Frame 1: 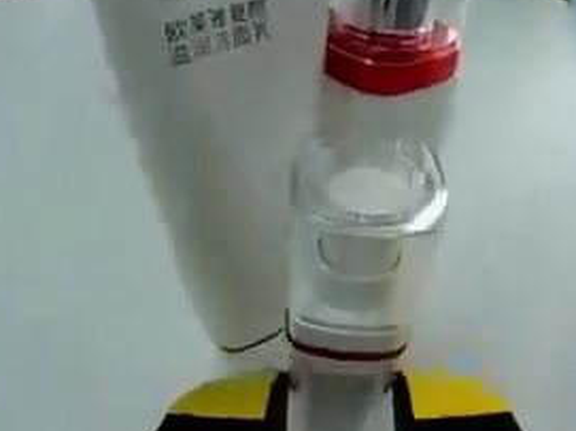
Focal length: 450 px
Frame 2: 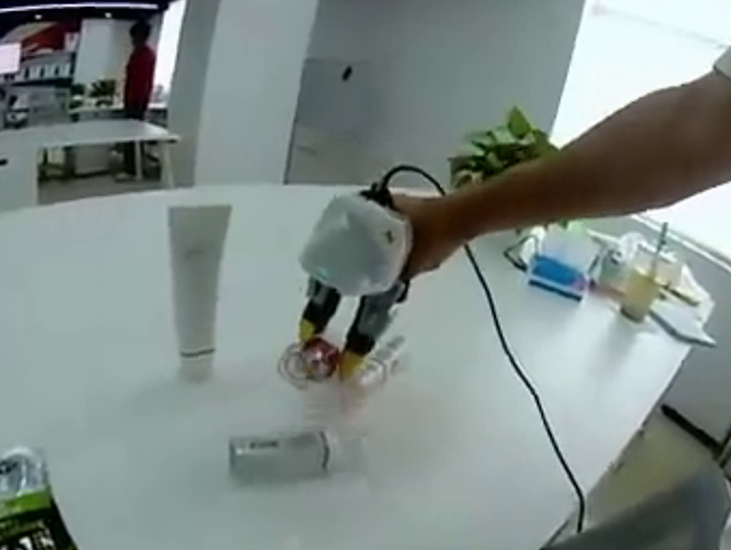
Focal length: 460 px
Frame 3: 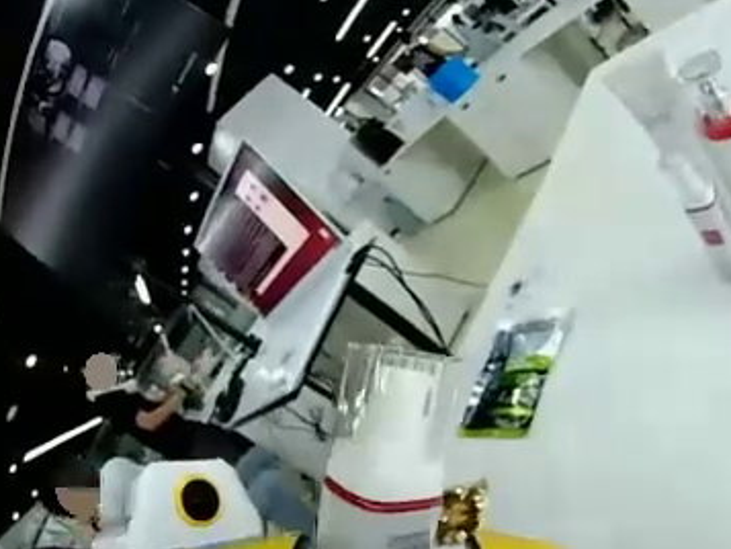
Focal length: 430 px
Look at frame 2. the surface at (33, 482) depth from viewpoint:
0.271 metres
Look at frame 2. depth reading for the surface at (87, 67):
5.111 metres
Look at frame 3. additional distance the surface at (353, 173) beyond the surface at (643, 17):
2.979 metres
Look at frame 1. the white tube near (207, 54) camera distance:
0.079 metres
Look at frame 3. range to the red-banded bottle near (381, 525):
0.090 metres
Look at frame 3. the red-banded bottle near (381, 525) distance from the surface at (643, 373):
0.297 metres
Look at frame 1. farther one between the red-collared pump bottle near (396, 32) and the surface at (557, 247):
the surface at (557, 247)
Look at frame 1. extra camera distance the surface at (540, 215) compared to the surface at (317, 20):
0.149 metres
